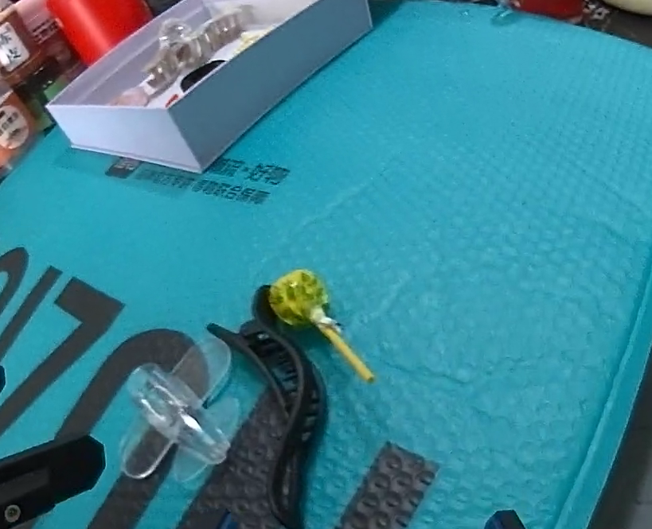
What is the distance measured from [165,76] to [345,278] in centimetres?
33.8

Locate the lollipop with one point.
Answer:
(301, 301)

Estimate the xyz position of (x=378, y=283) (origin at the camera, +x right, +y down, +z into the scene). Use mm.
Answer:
(25, 9, 232)

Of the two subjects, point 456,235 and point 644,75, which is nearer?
point 456,235

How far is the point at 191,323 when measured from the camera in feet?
0.82

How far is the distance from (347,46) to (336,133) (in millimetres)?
141

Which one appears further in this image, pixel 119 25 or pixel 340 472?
pixel 119 25

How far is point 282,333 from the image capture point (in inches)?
8.24

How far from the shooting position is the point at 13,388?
0.27 meters

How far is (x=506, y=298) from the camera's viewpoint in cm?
20.7

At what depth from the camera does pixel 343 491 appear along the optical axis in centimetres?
17.4

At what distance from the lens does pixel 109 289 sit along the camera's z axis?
291 millimetres

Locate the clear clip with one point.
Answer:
(173, 415)

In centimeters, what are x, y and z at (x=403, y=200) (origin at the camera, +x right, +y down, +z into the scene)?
(4.1, -3.6, 26.5)

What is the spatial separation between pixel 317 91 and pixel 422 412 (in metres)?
0.27

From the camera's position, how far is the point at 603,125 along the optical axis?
0.26 m

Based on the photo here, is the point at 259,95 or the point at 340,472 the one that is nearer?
the point at 340,472

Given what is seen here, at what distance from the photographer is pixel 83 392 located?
0.24 m

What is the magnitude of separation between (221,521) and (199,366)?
0.449 ft

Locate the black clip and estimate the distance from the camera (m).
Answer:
(292,410), 0.182 m
